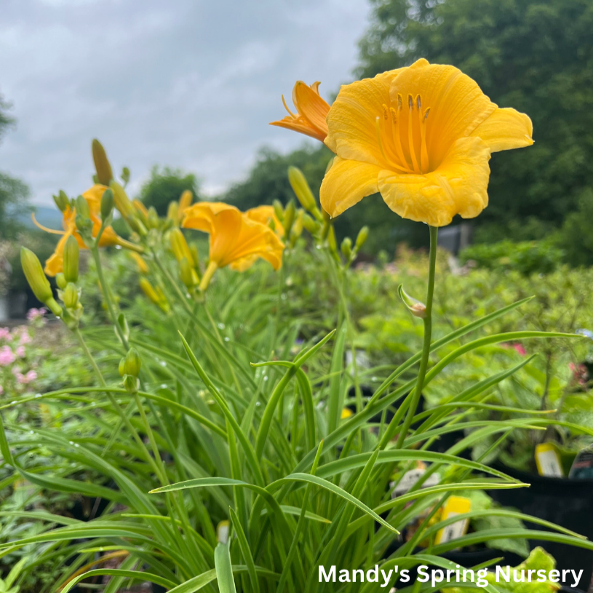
**How wide does the hand have to open to take the stamen at (411,134)?**
2 mm

**Could you check which is nearer to the camera, the plant tag at (412,481) or the stamen at (411,134)?**
the stamen

**Please determine how far apart the yellow plant tag at (450,512) and the flower petal at (442,185) are.**
222 mm

**Distance from the yellow daylily flower at (418,143) to the stamen at (411,134)?**
8 mm

**Quick one: is the yellow daylily flower at (418,143) under 60 mm wide?**
nope

**What's the z-distance of the flower petal at (442,185) from the camera?**
186 mm

